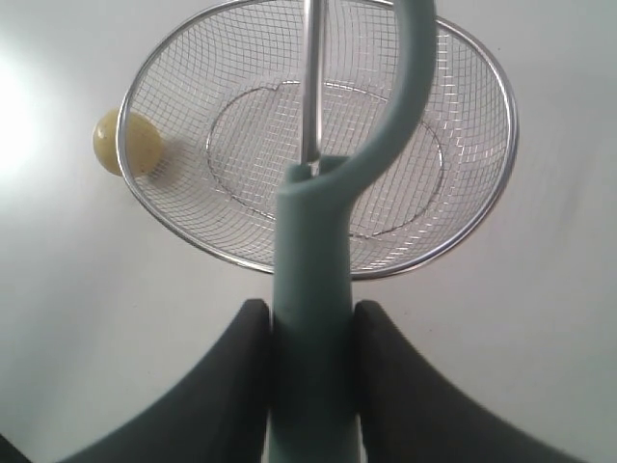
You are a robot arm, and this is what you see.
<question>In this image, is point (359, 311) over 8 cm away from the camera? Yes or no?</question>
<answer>Yes</answer>
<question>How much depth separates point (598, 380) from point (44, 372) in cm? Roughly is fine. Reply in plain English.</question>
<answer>Point (44, 372) sits deeper in the scene than point (598, 380), by 14 cm.</answer>
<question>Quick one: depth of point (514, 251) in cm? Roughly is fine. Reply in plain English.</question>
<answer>Point (514, 251) sits 32 cm from the camera.</answer>
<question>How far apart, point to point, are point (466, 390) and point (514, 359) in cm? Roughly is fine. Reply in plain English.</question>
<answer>From point (466, 390) to point (514, 359) it is 4 cm.</answer>
